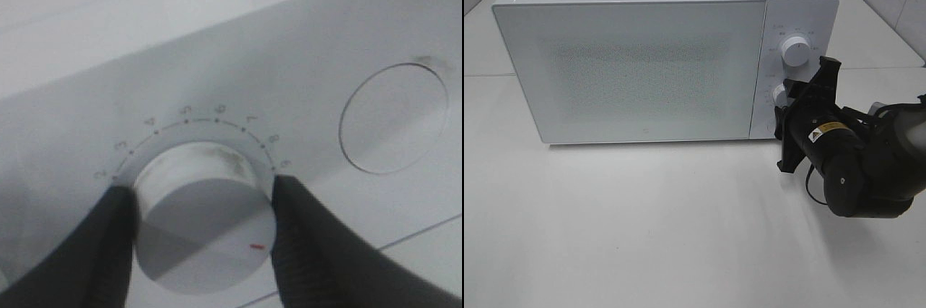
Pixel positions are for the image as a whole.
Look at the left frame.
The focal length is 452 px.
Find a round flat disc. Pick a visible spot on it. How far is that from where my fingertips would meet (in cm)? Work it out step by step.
Where the fingertips would meet: at (192, 215), depth ≈ 12.0 cm
Round flat disc: at (395, 119), depth ≈ 13.3 cm
Forward = object depth - fingertip depth = 13.3 - 12.0 = 1.3 cm
Right of the fingertips ≈ 5.9 cm
Down from the fingertips ≈ -2.5 cm
Distance = √(forward² + right² + down²) = √(1.3² + 5.9² + (-2.5)²) = 6.5 cm
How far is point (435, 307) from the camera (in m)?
0.06
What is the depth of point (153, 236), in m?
0.11
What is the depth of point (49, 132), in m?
0.11
